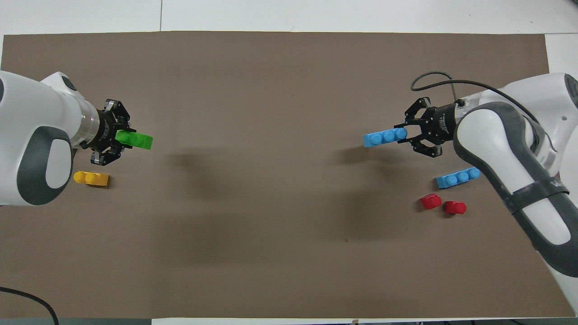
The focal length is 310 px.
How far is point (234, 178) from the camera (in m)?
0.85
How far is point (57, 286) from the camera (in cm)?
81.5
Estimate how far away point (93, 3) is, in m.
0.92
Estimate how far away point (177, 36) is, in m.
0.89
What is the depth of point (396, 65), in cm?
88.9
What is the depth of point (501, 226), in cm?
84.2
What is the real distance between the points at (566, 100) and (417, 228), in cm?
47.9
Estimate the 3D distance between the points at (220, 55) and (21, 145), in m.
0.59
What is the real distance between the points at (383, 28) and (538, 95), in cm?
52.9
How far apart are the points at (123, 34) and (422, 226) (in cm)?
101.4
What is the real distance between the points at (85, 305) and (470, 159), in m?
0.95
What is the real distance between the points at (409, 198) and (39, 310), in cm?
102.6
